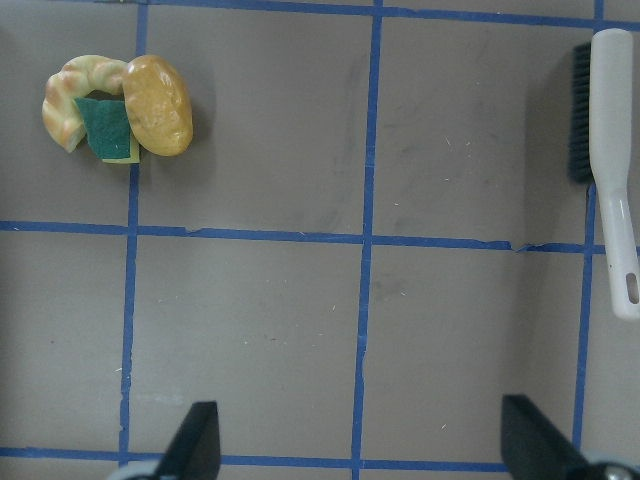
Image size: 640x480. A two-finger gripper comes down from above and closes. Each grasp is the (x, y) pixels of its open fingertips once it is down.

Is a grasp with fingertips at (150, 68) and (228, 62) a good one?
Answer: No

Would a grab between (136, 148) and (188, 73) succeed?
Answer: Yes

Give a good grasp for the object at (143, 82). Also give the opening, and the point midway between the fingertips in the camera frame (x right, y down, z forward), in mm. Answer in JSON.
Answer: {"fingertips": [[123, 113], [201, 105]], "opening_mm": 76, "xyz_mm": [-155, -130, 455]}

